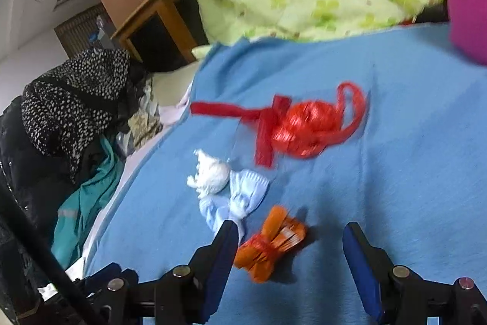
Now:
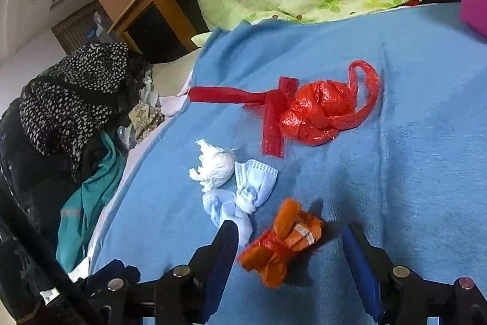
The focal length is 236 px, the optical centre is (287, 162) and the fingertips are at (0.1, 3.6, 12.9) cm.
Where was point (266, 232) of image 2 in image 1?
[255, 235]
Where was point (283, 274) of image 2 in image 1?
[270, 271]
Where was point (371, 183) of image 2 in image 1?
[351, 194]
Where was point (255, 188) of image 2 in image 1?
[247, 195]
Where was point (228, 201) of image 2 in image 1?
[222, 206]
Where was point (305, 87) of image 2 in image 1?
[296, 106]
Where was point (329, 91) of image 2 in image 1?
[317, 111]
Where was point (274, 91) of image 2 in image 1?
[268, 108]
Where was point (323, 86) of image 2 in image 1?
[312, 106]
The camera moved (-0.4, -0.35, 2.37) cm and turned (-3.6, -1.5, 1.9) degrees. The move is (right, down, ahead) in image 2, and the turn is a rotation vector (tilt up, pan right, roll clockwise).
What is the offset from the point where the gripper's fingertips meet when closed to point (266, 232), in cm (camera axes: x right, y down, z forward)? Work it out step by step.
In image 1: (255, 235)
Lens distortion: small
Without the rotation = (255, 235) rotated by (3.6, 1.5, -1.9) degrees = (264, 220)
Disparity in y = 220 - 232 = -12 px
Pixels from centre = 220 - 162 = 58 px
Depth = (focal length × move down - pixels from centre × move ahead) / disparity = (236 × (-0.35) - 58 × 2.37) / (-12) = (-82.6 - 137.46) / (-12) = -220.06 / (-12) = 18.3 cm
Right of the camera ≈ -1.7 cm
Down from the camera ≈ 5.6 cm
Offset = (right, down, depth) - fingertips = (-1.7, 5.6, 18.3) - (0.1, 3.6, 12.9) = (-1.8, 2.0, 5.4) cm
Would the fingertips close on that exact spot? no
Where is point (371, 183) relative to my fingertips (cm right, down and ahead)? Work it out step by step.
In image 1: (351, 194)
Lens distortion: too large to triangulate
Estimated depth ≈ 18.5 cm
Right of the camera ≈ 6.9 cm
Down from the camera ≈ 1.7 cm
Offset = (right, down, depth) - fingertips = (6.9, 1.7, 18.5) - (0.1, 3.6, 12.9) = (6.8, -1.9, 5.6) cm
Would the fingertips close on that exact spot? no
